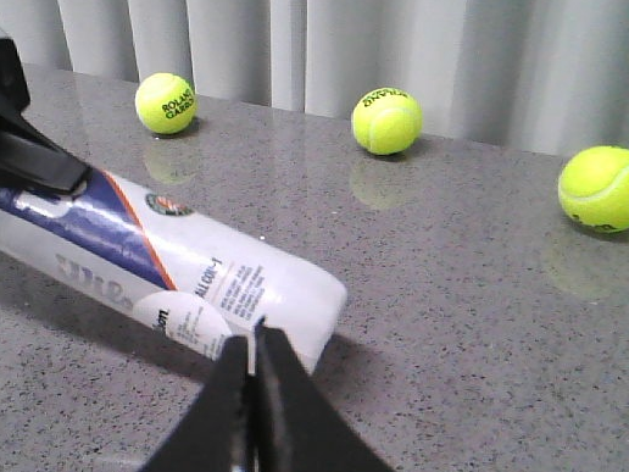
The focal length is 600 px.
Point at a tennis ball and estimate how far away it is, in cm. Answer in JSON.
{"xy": [599, 178], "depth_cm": 46.6}
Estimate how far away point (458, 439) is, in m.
0.327
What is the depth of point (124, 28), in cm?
86.0
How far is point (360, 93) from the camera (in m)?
0.707
